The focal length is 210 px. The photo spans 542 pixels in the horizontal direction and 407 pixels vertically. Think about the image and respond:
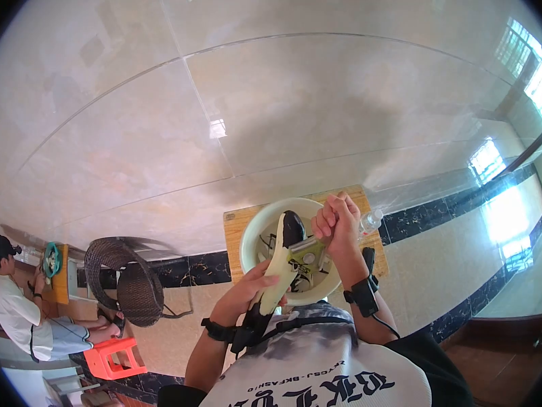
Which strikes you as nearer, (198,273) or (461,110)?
(461,110)

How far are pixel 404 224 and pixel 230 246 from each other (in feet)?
5.006

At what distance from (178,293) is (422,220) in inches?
87.05

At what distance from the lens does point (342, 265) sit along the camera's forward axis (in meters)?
0.377

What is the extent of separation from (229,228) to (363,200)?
1.845ft

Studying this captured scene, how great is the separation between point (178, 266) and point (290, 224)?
4.737 ft

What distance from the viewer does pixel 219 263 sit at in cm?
157.9

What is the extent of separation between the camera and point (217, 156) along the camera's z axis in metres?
0.501

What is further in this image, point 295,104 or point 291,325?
point 291,325

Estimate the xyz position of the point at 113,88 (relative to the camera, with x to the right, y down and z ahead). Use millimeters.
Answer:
(-282, -203, 249)

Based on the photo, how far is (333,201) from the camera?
0.368 meters

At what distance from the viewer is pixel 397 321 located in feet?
3.970

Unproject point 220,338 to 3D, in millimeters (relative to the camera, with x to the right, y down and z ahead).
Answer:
(-109, 286, 366)

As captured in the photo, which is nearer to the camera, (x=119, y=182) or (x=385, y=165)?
(x=119, y=182)

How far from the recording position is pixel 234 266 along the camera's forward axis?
77.0cm

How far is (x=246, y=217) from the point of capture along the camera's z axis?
84.1cm

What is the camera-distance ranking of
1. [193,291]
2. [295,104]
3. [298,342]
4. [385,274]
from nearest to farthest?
1. [298,342]
2. [295,104]
3. [385,274]
4. [193,291]

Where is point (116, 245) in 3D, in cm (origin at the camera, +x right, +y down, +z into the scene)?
(-88.6, 24.0, 93.8)

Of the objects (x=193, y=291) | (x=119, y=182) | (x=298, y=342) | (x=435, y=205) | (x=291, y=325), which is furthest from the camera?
(x=435, y=205)

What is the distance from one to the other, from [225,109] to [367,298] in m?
0.441

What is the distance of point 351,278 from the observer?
1.213 ft

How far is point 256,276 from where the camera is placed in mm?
400

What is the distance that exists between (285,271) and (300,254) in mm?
46
